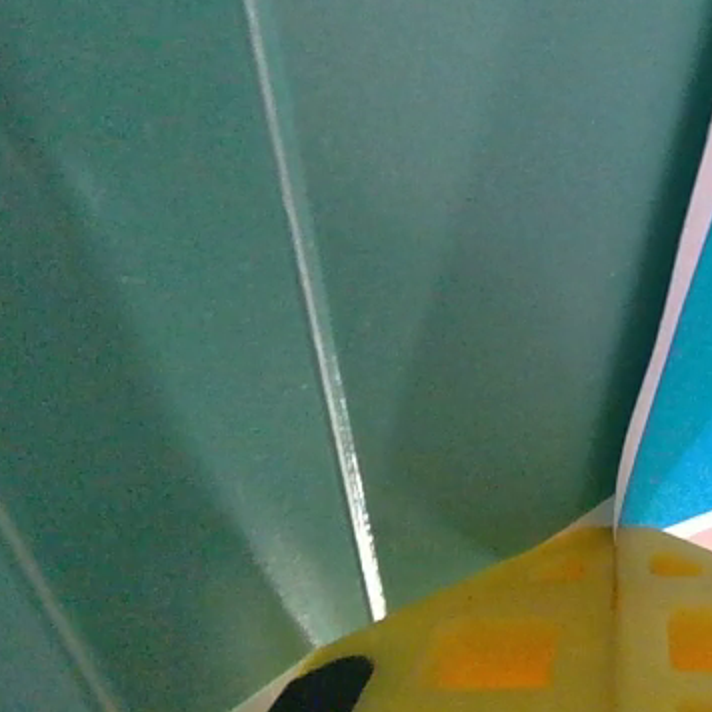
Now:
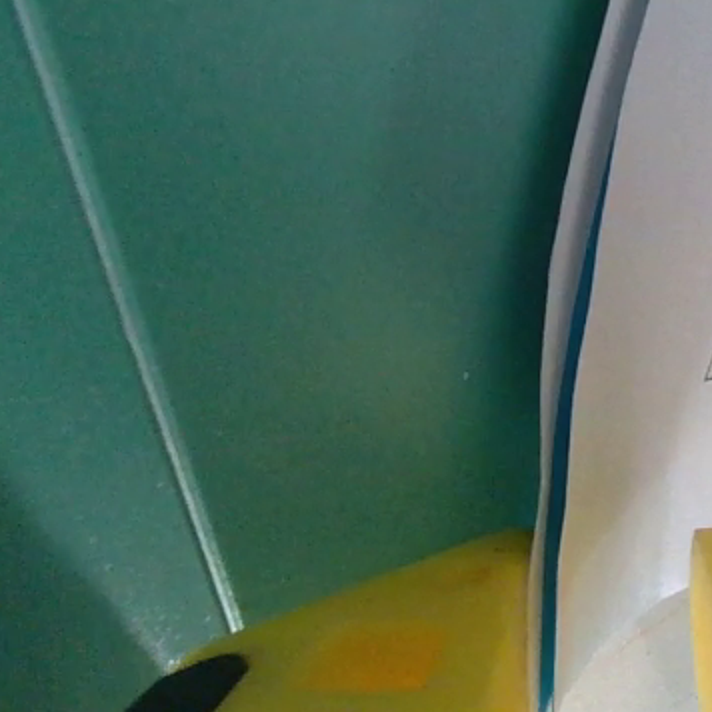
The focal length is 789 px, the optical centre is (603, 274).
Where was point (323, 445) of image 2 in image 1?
[462, 342]
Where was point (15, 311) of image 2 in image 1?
[153, 144]
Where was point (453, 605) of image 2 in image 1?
on the gripper
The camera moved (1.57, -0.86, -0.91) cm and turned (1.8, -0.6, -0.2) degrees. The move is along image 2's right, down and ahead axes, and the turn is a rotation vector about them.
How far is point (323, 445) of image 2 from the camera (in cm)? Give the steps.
In image 1: (462, 342)
Lens distortion: small
Corrected for the turn = (462, 342) rotated by (-1.8, 0.6, 0.2) degrees = (470, 366)
Parallax in x = 470 − 323 = 147 px
Pixels from centre = 470 − 603 = -133 px
Depth = (focal length × move right − pixels from centre × move ahead) / parallax = (789 × 1.57 − (-133) × (-0.91)) / 147 = (1238.73 − 121.03) / 147 = 1117.7 / 147 = 7.6 cm
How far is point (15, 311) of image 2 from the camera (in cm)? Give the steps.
In image 1: (153, 144)
Lens distortion: too large to triangulate
Estimated depth ≈ 5.4 cm
